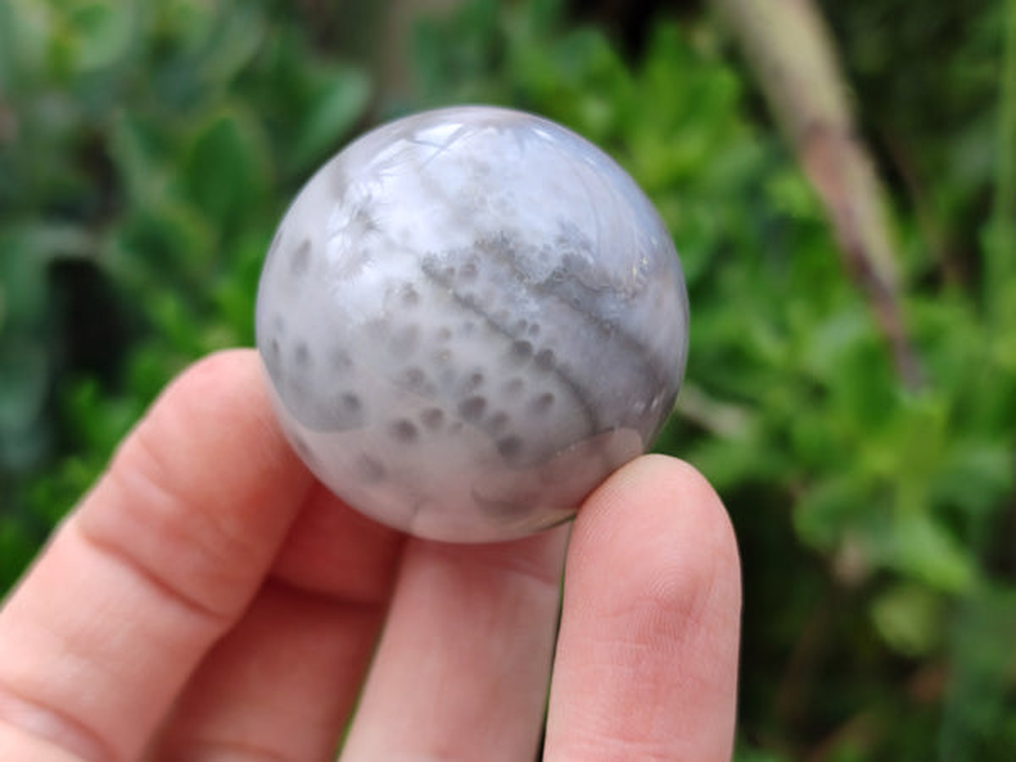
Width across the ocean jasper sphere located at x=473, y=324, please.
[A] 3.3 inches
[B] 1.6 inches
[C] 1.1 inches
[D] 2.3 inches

[B]

